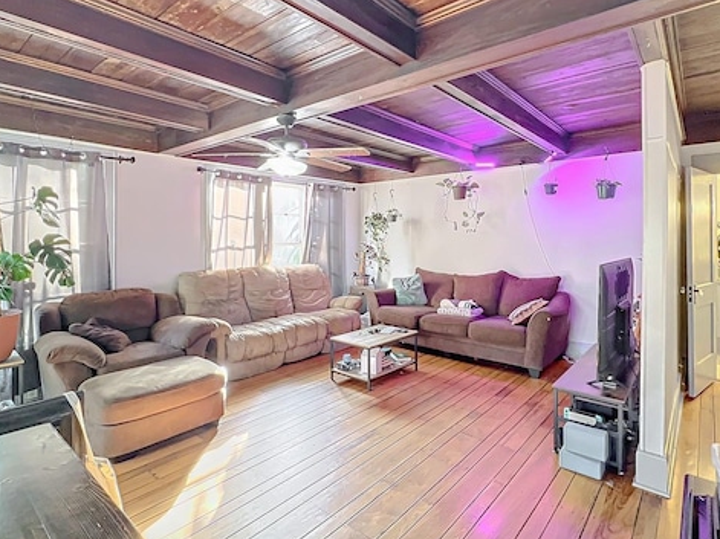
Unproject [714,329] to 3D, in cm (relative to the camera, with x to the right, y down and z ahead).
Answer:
(353, 58, 405)

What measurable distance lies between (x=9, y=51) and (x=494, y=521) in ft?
11.9

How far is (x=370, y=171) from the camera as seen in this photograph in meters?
6.21

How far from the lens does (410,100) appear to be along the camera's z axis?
3.14 meters

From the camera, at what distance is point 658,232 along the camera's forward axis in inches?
86.7

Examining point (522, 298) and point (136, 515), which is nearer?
point (136, 515)

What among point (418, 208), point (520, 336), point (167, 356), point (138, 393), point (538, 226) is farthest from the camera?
point (418, 208)

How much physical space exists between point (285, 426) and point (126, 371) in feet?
3.91

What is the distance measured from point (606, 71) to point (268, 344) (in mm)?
3653

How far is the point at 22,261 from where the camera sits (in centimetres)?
248

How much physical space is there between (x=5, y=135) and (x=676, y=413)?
5637mm

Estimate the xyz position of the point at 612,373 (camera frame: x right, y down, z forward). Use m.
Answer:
(1.55, 0.63, 2.54)

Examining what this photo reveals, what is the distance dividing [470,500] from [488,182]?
12.9 ft

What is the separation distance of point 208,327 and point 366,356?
1.44 m

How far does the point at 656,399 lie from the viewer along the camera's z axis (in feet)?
7.50

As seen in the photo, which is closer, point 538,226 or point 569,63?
point 569,63

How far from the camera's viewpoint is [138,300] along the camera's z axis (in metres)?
3.85

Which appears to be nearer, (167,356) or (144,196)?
(167,356)

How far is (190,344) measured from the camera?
3.52m

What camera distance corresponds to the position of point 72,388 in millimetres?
2899

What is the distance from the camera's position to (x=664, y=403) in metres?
2.28

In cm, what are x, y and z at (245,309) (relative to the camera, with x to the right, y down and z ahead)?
(-131, 43, 466)

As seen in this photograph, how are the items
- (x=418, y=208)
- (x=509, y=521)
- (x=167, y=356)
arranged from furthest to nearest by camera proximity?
(x=418, y=208) > (x=167, y=356) > (x=509, y=521)
